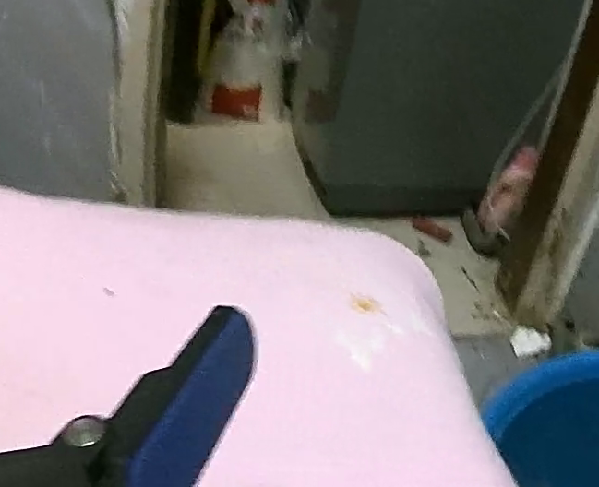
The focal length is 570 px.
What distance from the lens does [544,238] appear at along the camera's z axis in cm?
95.1

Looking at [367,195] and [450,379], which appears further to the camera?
[367,195]

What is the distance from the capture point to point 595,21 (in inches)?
30.68

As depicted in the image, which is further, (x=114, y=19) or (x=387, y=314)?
(x=114, y=19)

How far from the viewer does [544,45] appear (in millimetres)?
1076

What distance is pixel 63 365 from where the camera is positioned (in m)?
0.240

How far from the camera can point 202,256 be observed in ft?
1.041

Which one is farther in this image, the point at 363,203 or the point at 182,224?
the point at 363,203

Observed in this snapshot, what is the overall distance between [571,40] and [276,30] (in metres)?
0.823

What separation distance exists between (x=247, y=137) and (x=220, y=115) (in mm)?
141

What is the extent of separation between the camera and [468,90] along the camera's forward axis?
44.21 inches

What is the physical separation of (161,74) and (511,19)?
730 mm

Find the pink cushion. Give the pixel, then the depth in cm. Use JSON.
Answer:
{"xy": [343, 425], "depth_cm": 22.9}

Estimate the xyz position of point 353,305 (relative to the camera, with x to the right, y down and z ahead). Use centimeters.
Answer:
(2.7, 3.2, 29.1)

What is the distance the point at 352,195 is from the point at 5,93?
79.8 centimetres

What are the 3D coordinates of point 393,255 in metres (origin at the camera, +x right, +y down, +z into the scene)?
(0.057, 0.008, 0.343)

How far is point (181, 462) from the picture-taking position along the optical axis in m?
0.088

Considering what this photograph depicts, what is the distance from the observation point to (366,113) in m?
1.137
